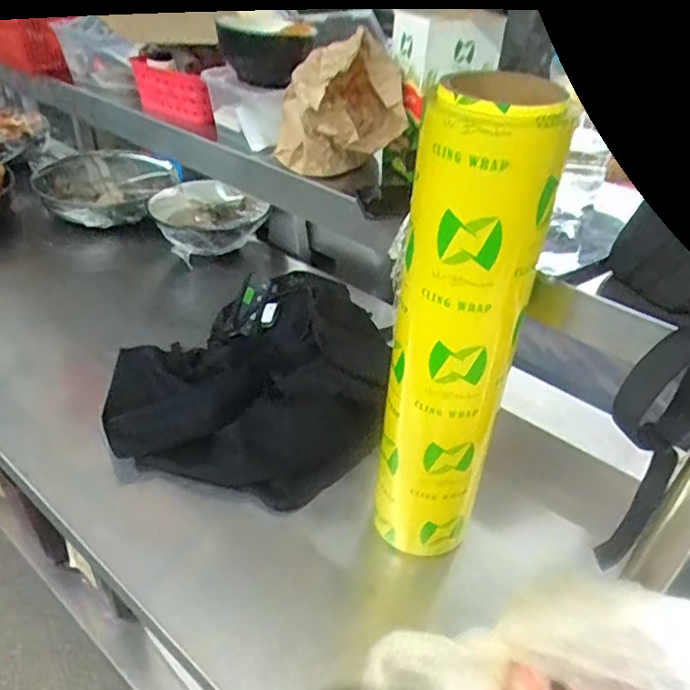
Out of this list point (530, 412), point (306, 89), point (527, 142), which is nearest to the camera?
point (527, 142)

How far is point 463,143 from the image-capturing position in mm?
398

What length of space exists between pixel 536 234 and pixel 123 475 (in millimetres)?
551

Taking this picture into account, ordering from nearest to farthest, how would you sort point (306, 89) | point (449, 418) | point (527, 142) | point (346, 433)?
point (527, 142), point (449, 418), point (306, 89), point (346, 433)

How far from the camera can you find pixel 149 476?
2.390 feet

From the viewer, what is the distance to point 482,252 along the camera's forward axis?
1.428 feet

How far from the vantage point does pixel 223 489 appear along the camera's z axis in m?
0.71

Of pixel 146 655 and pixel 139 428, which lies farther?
pixel 146 655

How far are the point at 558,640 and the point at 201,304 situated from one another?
0.95 metres

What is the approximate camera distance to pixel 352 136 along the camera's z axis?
1.940 ft

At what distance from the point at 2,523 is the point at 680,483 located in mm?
1398

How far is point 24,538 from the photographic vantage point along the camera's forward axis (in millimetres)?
1361

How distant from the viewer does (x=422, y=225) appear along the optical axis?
17.76 inches

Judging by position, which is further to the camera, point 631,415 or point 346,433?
point 346,433

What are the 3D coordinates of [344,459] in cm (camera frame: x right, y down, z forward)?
(-0.1, 13.3, 71.0)

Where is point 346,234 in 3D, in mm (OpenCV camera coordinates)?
(3, -205, 1144)

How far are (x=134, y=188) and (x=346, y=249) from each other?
425 millimetres

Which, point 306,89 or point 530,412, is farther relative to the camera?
point 530,412

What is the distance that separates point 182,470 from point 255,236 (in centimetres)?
54.3

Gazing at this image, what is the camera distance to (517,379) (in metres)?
0.81

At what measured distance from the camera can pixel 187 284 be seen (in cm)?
115.6

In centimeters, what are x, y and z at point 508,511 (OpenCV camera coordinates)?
(22.6, 22.9, 84.5)

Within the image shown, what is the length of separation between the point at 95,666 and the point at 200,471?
894 mm
